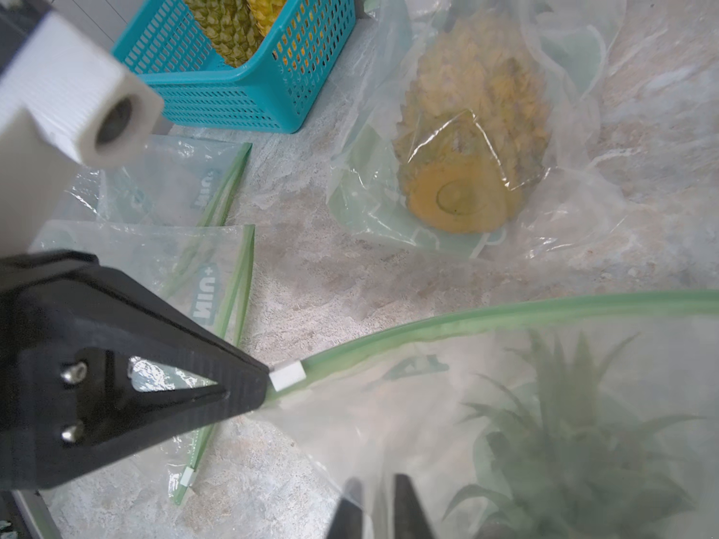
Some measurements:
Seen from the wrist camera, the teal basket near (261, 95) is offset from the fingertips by 133 mm to the left.
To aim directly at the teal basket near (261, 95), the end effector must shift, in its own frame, up.
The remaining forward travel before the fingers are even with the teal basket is 359 mm.
